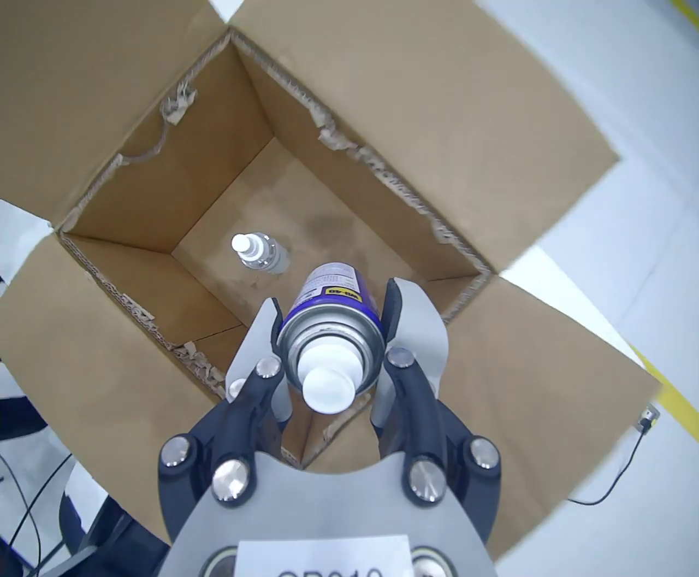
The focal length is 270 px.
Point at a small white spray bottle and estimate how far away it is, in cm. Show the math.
Pixel: (259, 253)
Endpoints: (256, 270), (264, 233)
Span in the image = √((264 − 256)² + (270 − 233)²) = 38 px
Actual span ≈ 4.0 cm
Depth = focal length × actual span / span in the image = 270 × 4.0 / 38 = 28.4 cm
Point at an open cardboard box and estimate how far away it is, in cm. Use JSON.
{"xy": [491, 137], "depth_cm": 19.1}
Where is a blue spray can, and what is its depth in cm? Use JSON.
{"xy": [330, 322], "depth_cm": 9.6}
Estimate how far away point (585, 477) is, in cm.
13.5
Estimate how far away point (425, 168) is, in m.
0.203
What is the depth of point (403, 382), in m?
0.082
